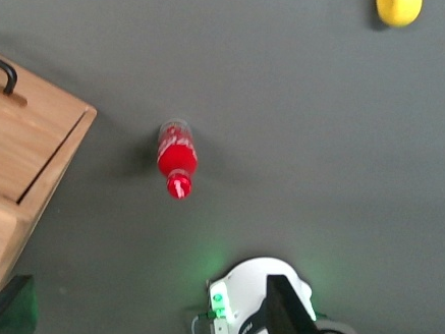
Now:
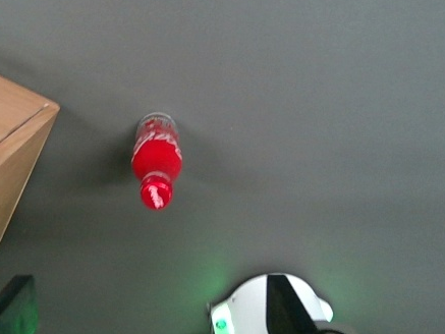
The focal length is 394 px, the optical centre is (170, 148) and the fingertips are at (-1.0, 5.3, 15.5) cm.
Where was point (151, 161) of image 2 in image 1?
[175, 161]
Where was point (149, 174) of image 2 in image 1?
[174, 171]
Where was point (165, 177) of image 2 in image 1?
[186, 174]
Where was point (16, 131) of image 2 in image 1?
[72, 133]
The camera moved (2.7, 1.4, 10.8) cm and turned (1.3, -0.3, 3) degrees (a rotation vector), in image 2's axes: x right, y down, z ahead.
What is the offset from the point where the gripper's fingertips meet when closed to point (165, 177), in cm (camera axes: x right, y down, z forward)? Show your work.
In image 1: (186, 174)
Lens distortion: small
With the camera's turn undone = (186, 174) rotated by (-1.3, 0.3, -3) degrees = (190, 182)
Parallax in x = 190 − 165 = 25 px
Pixels from centre = 190 − 170 = 20 px
Depth = (focal length × move right − pixels from centre × move ahead) / parallax = (394 × 2.7 − 20 × 10.8) / 25 = (1063.8 − 216) / 25 = 847.8 / 25 = 33.9 cm
Right of the camera = (x − centre x) × depth / focal length = (165 − 170) × 33.9 / 394 = -0.4 cm
Down from the camera = (y − centre y) × depth / focal length = (177 − 148) × 33.9 / 394 = 2.5 cm
From the fingertips = (right, down, depth) − fingertips = (-0.4, 2.5, 33.9) − (-1.0, 5.3, 15.5) = (0.6, -2.8, 18.4) cm
Between the fingers? no
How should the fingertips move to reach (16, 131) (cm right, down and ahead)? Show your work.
In image 1: (72, 133)
Lens distortion: small
With the camera's turn undone = (72, 133) rotated by (-1.3, 0.3, -3) degrees = (74, 147)
Parallax in x = 74 − 16 = 58 px
Pixels from centre = 74 − 170 = -96 px
Depth = (focal length × move right − pixels from centre × move ahead) / parallax = (394 × 2.7 − (-96) × 10.8) / 58 = (1063.8 − (-1036.8)) / 58 = 2100.6 / 58 = 36.2 cm
Right of the camera = (x − centre x) × depth / focal length = (16 − 170) × 36.2 / 394 = -14.1 cm
Down from the camera = (y − centre y) × depth / focal length = (131 − 148) × 36.2 / 394 = -1.6 cm
From the fingertips = (right, down, depth) − fingertips = (-14.1, -1.6, 36.2) − (-1.0, 5.3, 15.5) = (-13.1, -6.9, 20.7) cm
Between the fingers? no
